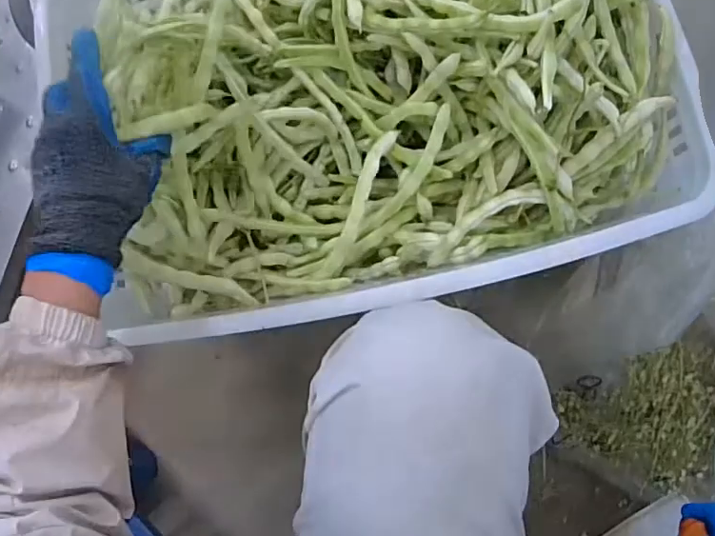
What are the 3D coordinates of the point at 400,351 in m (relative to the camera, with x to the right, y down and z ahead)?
(0.024, 0.046, 0.323)

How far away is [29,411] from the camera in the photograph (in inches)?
11.25

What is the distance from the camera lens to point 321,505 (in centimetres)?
35.9

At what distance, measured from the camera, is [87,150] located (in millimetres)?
328

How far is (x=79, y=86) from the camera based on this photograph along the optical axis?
0.33 m

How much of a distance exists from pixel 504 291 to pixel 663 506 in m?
0.38

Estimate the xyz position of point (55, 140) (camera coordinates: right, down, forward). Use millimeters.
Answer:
(-188, -79, 327)

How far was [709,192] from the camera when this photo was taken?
429mm

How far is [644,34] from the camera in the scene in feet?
1.47

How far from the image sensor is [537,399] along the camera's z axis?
383 mm

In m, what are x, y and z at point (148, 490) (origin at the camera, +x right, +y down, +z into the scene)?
(-0.312, 0.361, 0.843)

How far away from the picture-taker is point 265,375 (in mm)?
792

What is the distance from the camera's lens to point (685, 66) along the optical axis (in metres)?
0.43
